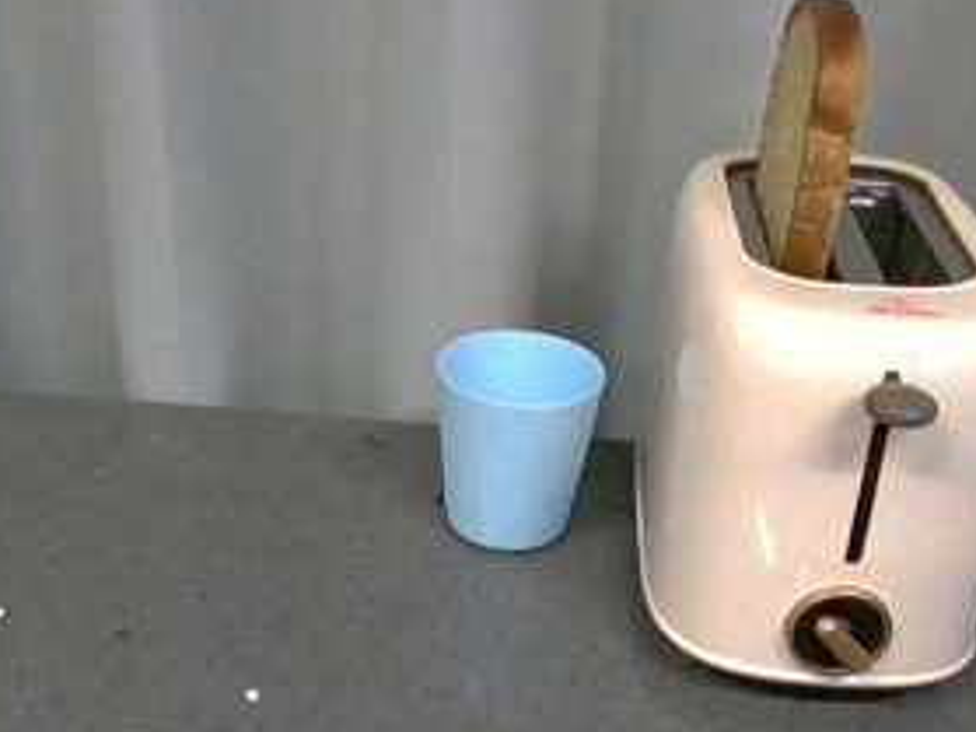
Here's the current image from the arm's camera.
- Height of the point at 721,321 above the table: 149 mm.
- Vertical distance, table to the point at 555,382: 63 mm.
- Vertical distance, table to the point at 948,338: 155 mm.
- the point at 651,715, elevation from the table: 0 mm.
